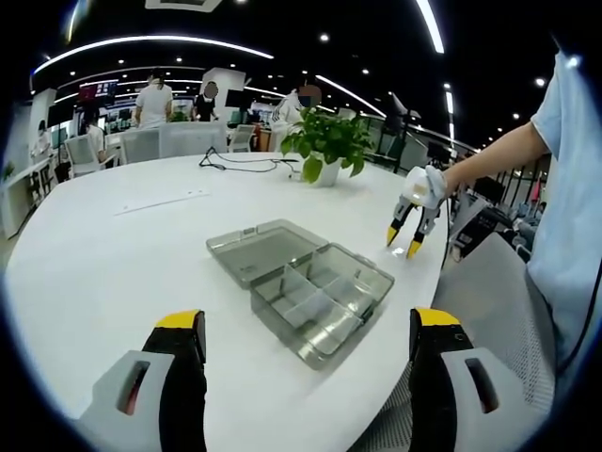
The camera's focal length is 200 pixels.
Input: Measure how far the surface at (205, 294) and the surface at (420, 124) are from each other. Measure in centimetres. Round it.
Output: Around 585cm.
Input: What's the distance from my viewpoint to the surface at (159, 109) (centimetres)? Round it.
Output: Around 139cm.
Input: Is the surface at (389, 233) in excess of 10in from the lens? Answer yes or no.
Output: Yes.
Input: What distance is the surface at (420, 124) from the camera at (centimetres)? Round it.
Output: Around 421cm.
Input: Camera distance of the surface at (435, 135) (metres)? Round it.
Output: Around 4.17m.
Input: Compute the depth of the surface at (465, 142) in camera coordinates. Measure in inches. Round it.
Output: Around 150in.
